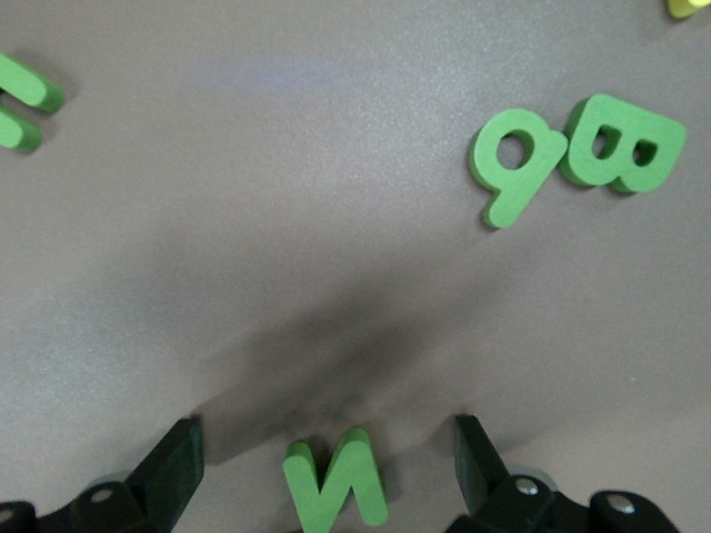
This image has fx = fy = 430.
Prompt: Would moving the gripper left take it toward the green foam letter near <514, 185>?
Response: Nope

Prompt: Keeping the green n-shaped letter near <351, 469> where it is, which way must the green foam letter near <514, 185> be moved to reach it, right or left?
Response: Left

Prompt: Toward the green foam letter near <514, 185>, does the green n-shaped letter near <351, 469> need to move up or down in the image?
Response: Up

